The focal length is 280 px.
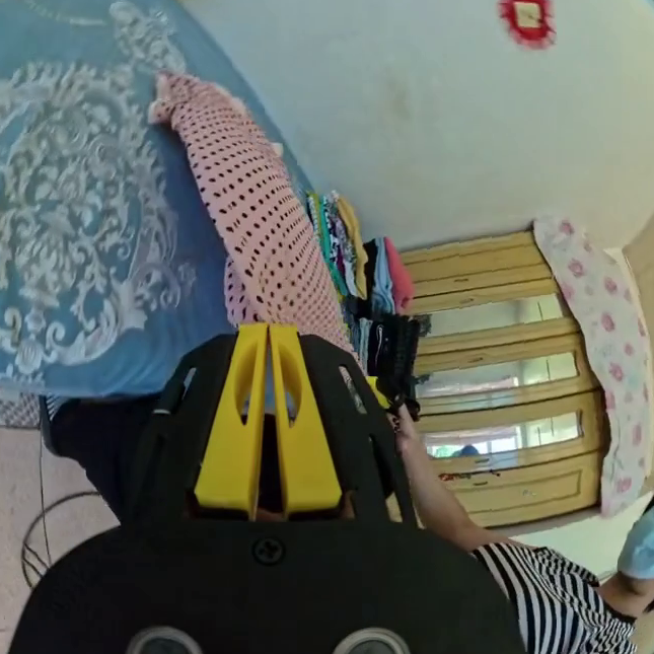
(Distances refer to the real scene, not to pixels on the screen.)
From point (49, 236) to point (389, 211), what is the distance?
1565 millimetres

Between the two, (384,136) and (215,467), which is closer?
(215,467)

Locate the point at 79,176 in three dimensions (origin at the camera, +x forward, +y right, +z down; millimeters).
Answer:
(215, -269, -178)

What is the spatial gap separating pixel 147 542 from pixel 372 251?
4.970 feet

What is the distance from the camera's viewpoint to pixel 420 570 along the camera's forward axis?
0.045 metres

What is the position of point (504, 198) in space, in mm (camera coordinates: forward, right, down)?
(1416, 1053, -726)

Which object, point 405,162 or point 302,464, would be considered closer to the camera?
point 302,464

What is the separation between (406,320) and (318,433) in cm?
127.4

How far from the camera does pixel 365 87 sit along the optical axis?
80.3 cm

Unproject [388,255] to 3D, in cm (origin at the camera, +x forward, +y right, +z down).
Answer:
(143.7, 32.2, -36.4)

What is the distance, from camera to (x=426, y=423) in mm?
1609

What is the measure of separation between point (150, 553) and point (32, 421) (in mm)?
772

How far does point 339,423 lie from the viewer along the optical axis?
0.080m

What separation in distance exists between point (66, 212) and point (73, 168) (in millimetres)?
61

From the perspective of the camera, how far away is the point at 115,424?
336 mm

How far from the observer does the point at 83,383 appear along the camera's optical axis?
224mm

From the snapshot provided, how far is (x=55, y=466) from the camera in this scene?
0.443 metres

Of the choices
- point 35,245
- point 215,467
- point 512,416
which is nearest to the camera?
point 215,467

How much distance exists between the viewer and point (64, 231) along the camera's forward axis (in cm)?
19.8

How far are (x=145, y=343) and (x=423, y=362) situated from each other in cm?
163.3

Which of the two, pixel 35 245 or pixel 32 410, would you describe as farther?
pixel 32 410

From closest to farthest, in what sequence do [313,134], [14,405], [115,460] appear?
[115,460] → [14,405] → [313,134]

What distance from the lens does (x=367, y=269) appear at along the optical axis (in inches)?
55.61
